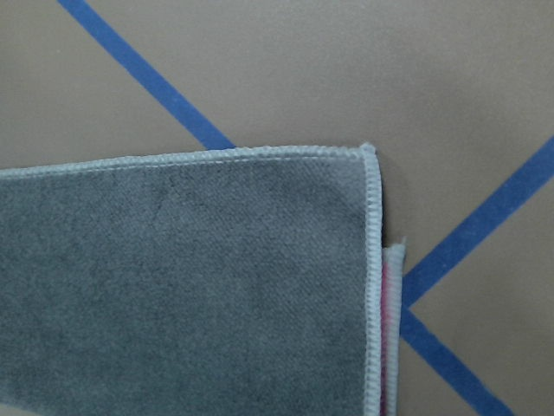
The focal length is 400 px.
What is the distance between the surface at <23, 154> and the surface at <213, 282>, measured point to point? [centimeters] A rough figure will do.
13 centimeters

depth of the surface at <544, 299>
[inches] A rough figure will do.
6 inches

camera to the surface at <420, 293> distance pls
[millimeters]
156 millimeters

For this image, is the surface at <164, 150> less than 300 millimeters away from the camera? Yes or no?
Yes

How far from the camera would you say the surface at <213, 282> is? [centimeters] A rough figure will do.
18 centimeters

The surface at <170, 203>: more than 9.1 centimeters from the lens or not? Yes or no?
Yes

